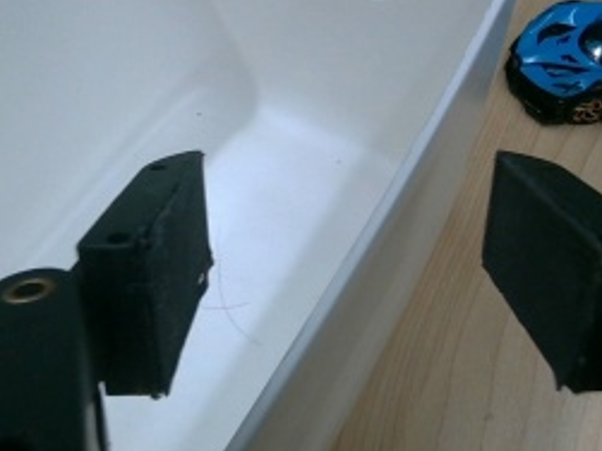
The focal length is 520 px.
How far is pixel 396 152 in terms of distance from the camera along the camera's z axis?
0.252 metres

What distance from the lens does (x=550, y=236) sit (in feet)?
0.282

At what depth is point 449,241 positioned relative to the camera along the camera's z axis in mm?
236

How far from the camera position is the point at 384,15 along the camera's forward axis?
0.216 metres

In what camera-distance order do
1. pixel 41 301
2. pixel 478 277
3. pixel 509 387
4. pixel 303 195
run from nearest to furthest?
pixel 41 301
pixel 509 387
pixel 478 277
pixel 303 195

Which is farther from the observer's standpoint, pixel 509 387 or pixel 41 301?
pixel 509 387

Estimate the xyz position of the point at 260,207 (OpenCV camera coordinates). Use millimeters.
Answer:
(-19, -9, 250)

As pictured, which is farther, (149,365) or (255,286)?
(255,286)

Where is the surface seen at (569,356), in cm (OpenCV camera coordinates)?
(4.3, 2.1, 8.3)

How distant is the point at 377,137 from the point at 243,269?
0.092 metres

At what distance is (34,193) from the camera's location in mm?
245

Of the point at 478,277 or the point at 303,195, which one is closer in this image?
the point at 478,277

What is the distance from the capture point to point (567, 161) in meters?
0.250

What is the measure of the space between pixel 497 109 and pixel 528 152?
0.100ft

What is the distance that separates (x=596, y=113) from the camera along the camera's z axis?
9.97 inches

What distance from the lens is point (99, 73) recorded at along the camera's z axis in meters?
0.249

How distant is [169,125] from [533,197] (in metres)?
0.212

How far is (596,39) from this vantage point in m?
0.255

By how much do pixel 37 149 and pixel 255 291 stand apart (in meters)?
0.119

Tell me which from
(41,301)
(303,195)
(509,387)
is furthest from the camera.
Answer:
(303,195)

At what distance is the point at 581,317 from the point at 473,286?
0.493 ft

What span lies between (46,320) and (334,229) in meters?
0.180

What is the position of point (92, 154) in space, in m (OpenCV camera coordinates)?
(-0.102, -0.035, 0.257)
